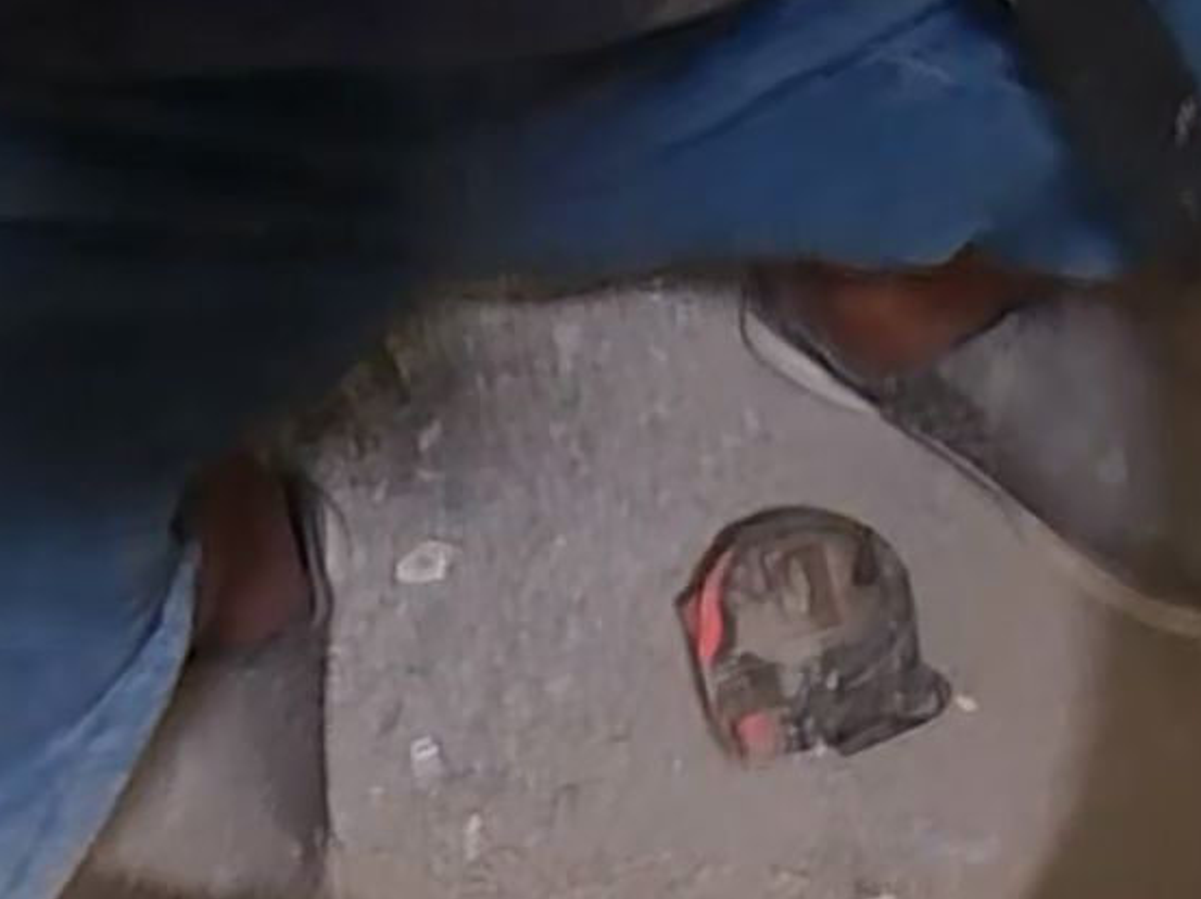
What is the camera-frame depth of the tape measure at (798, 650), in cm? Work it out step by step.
Opposite edges: (759, 511), (847, 756)
Physical span across the view: about 9.1 cm
Apparent span = sqrt((847 - 759)^2 + (756 - 511)^2) = 260 px
Focal length: about 1680 px
Distance = focal length * physical span / apparent span = 1680 * 9.1 / 260 = 58.8 cm
